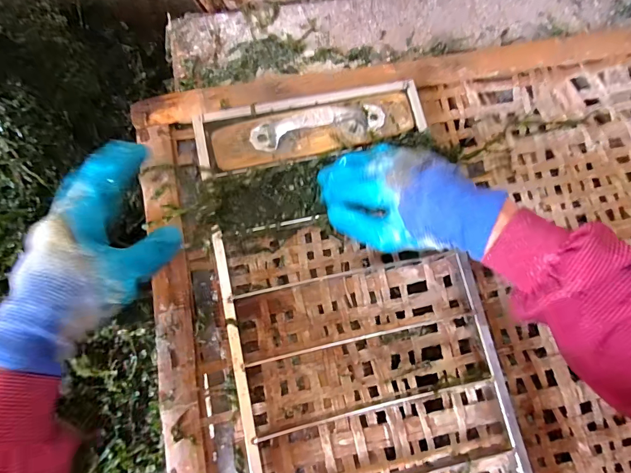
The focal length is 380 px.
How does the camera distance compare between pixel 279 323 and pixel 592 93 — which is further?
pixel 592 93

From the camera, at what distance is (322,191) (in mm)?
393

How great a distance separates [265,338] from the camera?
1.235ft

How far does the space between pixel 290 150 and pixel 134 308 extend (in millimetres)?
248

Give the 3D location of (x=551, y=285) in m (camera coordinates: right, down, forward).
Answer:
(0.167, 0.035, 0.267)

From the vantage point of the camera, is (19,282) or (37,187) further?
(37,187)

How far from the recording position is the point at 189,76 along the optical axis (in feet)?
1.523

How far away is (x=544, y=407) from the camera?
0.374m

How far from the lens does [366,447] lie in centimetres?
35.9

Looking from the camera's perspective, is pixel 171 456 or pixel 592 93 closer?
pixel 171 456

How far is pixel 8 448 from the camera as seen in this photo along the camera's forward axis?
211 millimetres

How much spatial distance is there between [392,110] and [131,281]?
0.310 m

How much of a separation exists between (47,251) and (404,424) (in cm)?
33.6

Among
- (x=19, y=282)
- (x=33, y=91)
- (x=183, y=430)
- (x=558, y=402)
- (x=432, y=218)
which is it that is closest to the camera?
(x=19, y=282)

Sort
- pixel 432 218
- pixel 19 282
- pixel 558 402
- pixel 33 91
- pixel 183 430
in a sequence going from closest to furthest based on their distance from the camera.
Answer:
1. pixel 19 282
2. pixel 432 218
3. pixel 183 430
4. pixel 558 402
5. pixel 33 91

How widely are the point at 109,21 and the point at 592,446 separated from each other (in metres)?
0.756

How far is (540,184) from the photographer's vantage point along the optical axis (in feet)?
1.421

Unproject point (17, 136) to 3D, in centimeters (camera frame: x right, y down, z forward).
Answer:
(-31.8, -10.7, 40.2)

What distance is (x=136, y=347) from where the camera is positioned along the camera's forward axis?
454 millimetres

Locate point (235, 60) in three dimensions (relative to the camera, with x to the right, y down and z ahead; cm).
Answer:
(-9.8, -21.7, 46.6)

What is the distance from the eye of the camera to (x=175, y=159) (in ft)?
1.339

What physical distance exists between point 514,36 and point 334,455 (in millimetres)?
551

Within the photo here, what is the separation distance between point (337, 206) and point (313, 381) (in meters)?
0.174
